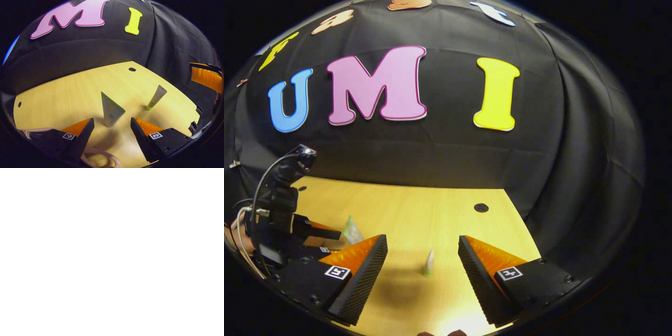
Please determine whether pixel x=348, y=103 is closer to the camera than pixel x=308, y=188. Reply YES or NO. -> YES
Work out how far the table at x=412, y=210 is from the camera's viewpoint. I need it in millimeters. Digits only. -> 464
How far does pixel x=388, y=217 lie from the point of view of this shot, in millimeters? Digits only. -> 409
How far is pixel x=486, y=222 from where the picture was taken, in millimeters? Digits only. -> 442
